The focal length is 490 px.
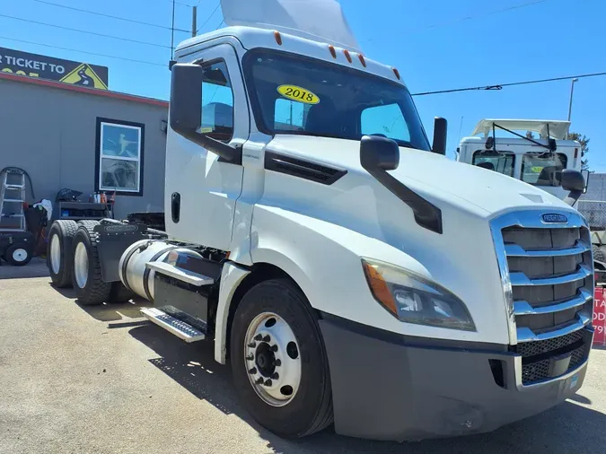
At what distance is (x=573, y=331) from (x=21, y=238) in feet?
32.1

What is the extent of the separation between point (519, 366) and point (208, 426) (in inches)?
81.3

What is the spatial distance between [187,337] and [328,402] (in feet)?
4.71

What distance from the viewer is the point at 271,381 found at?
319 centimetres

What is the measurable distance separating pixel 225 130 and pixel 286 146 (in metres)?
0.70

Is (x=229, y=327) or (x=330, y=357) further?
(x=229, y=327)

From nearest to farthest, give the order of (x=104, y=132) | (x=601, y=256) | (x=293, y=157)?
(x=293, y=157)
(x=601, y=256)
(x=104, y=132)

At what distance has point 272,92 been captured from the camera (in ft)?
12.2

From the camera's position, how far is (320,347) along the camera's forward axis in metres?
2.83

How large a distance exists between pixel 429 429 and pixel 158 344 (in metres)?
3.41

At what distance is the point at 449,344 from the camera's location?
2.48m

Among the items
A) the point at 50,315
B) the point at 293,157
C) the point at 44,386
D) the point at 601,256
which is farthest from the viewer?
the point at 601,256

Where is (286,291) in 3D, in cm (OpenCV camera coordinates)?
(-10, 40, 306)

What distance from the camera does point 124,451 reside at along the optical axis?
9.92ft

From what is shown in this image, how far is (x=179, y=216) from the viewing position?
4.36m

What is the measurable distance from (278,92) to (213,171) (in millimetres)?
810

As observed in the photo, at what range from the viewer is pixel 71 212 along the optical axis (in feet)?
35.4

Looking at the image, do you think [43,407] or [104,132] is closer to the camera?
[43,407]

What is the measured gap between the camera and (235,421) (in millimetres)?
3469

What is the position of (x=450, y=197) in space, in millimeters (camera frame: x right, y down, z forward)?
(800, -159, 2668)

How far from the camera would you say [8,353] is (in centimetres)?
463

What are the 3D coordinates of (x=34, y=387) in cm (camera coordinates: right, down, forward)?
(-214, 128, 391)

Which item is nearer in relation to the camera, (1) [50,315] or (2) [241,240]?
(2) [241,240]
